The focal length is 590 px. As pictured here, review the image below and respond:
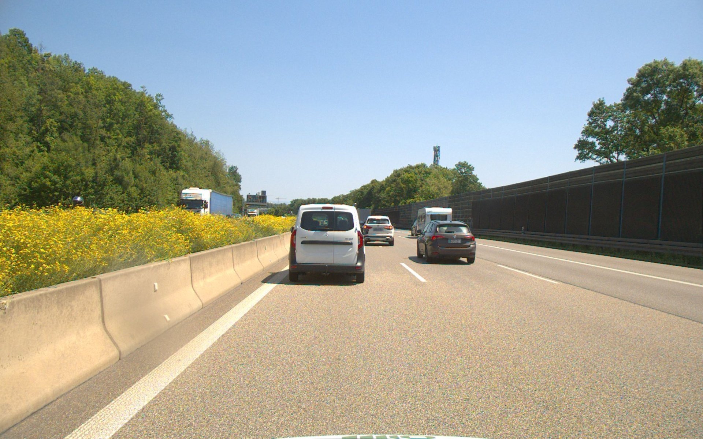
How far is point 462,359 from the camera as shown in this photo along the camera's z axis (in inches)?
255

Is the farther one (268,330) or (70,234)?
(268,330)

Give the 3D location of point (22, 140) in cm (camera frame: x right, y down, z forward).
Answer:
(-4294, -924, 7584)

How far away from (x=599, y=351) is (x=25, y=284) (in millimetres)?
6097

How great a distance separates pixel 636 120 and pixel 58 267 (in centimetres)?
8406

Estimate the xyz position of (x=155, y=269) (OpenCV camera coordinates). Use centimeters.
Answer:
(-266, 67, 780)

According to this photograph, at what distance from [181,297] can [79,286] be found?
323 centimetres

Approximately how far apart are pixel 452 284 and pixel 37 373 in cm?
1051

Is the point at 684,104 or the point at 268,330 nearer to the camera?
the point at 268,330

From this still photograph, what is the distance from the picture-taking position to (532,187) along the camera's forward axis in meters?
48.7

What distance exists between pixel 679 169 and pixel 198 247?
2436cm

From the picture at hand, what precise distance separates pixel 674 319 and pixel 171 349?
7626mm

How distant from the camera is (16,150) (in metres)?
65.7

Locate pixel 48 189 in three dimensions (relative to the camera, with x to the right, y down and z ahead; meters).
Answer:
(-34.90, -2.85, 66.85)

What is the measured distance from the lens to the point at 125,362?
5993 millimetres

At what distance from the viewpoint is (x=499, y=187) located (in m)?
58.3

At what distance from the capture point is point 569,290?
43.0ft

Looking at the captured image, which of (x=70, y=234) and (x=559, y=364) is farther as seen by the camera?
(x=70, y=234)

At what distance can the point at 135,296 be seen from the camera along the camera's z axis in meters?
6.99

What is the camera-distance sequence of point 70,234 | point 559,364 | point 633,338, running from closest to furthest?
point 559,364 < point 70,234 < point 633,338

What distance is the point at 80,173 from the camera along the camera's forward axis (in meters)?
65.1

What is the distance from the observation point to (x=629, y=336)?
8007mm

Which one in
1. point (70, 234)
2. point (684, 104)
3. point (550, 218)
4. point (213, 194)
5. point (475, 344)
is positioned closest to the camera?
point (70, 234)
